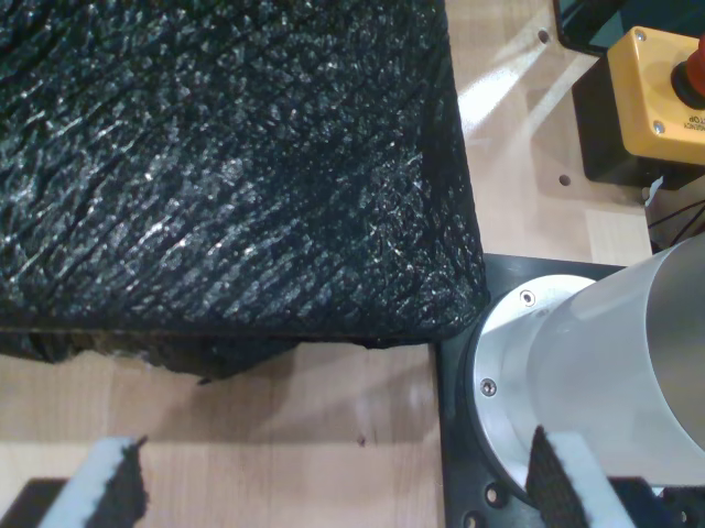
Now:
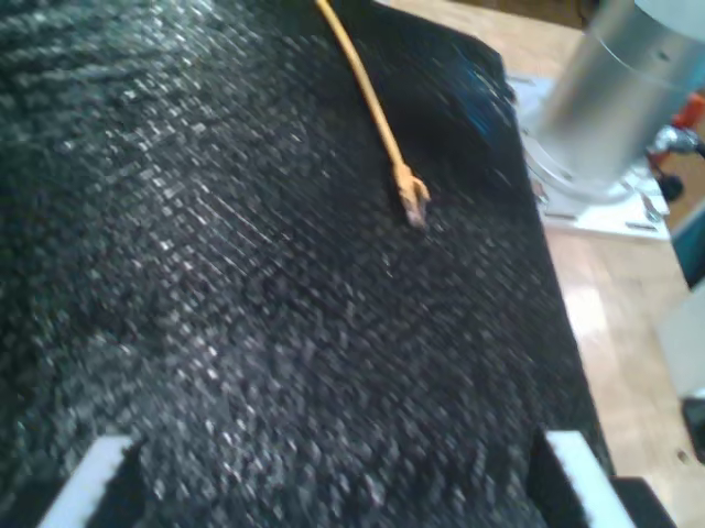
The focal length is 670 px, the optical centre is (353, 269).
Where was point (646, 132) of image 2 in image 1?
out of view
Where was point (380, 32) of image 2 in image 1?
out of view
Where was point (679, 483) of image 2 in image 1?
[529, 46]
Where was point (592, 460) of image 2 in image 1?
on the gripper
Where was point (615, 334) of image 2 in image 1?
out of view
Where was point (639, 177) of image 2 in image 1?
out of view
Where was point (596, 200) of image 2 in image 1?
out of view
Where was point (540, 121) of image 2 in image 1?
out of view
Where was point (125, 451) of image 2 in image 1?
on the gripper
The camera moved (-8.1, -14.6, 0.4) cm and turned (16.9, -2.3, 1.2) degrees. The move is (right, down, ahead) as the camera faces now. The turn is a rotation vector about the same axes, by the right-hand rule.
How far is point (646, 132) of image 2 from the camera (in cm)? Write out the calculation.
In image 1: out of view, so can't triangulate
Depth ~ 51.9 cm
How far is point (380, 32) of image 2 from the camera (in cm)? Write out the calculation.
In image 1: out of view, so can't triangulate
Depth ~ 48.3 cm
